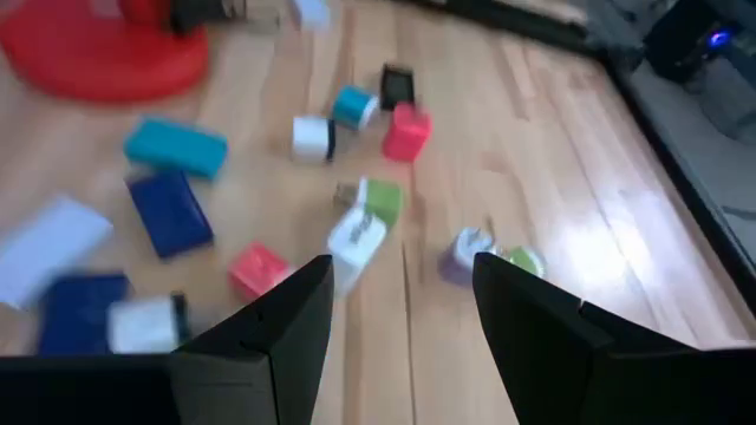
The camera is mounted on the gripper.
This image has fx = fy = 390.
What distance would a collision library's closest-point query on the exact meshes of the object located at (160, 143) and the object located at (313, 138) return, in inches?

1.9

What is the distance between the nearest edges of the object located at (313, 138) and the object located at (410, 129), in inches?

2.0

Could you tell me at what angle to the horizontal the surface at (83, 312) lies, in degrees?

1

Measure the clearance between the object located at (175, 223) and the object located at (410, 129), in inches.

6.4

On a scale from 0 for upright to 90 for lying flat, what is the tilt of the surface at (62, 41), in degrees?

87

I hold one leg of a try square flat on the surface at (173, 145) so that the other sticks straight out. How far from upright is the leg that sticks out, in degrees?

1

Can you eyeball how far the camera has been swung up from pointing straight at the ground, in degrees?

39

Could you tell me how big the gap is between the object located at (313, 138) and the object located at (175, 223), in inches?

3.2

